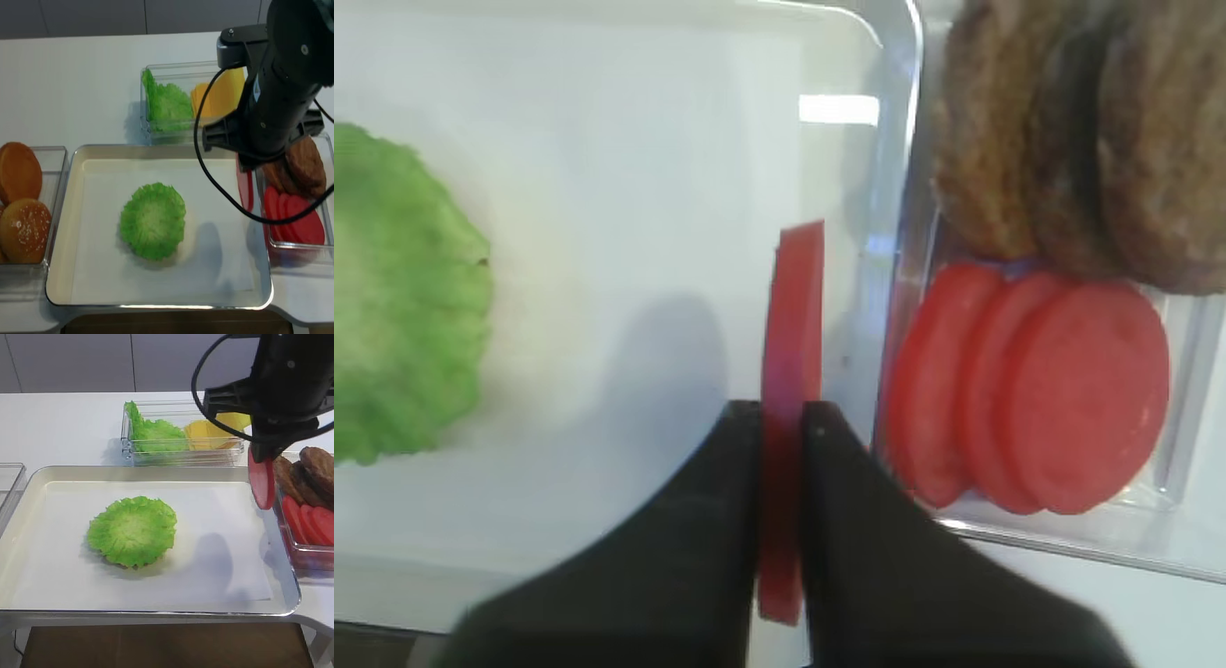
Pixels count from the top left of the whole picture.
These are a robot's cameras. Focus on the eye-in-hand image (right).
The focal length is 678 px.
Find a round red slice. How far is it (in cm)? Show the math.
Location: (792, 335)
Opposite edges: (785, 623), (794, 227)
Span in pixels = √((794 − 785)² + (623 − 227)²) = 396 px
True span ≈ 7.3 cm
Depth = focal length × true span / span in pixels = 678 × 7.3 / 396 = 12.5 cm
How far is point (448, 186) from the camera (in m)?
0.252
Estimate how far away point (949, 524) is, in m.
0.271
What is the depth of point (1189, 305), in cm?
26.4
